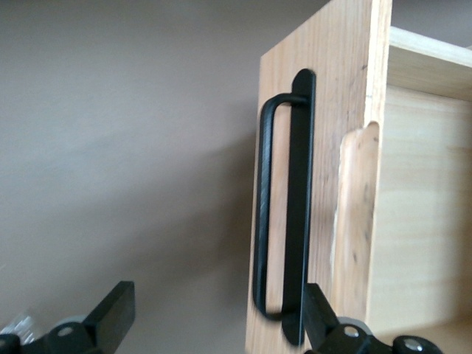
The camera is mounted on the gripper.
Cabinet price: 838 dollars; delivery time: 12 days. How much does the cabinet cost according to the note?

838 dollars

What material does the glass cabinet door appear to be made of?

Wood

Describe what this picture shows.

A gripper's two dark fingers are near an open, light wooden cabinet whose door has a long black handle, with a plain grey wall behind it.

How far do I shift left or right to line up with the black handle @ (262, 214), in mm?

Roughly 28 millimeters to the right for the black handle @ (262, 214).

Does the TCP fall short of the black handle @ (262, 214) after 40 millimeters along its heading? Reply YES or NO.

NO

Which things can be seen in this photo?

A cabinet with an open door, a long handle, a plain wall and gripper fingers are in view.

